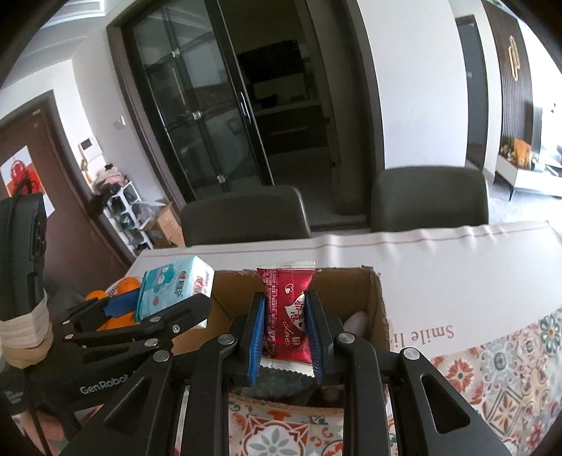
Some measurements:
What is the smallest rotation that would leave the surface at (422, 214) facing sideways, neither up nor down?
around 32 degrees
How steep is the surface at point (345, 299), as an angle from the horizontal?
around 87 degrees
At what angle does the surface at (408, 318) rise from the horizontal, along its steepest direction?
around 0 degrees
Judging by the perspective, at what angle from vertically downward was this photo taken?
around 54 degrees
